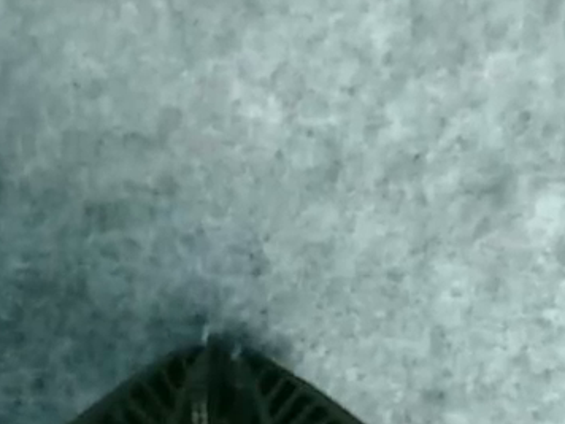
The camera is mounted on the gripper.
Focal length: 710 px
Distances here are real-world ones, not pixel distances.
### The spot at x=143, y=165 from the spot at x=476, y=7, distance?
I'd say 5.8 centimetres.

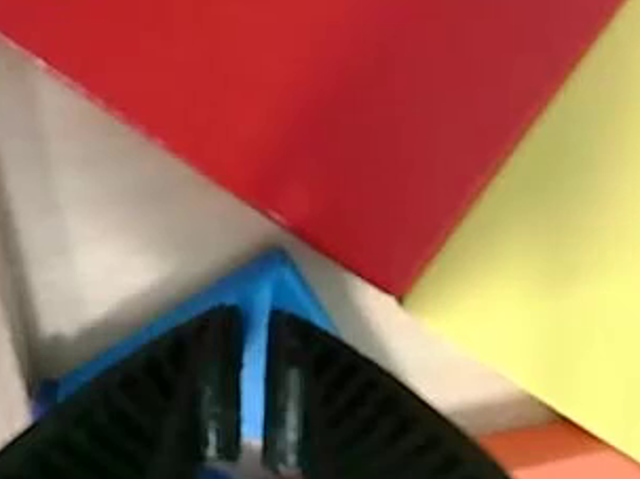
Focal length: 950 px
### The big red triangle at x=339, y=53 from the big yellow triangle at x=636, y=285, distance?
I'd say 5.1 centimetres.

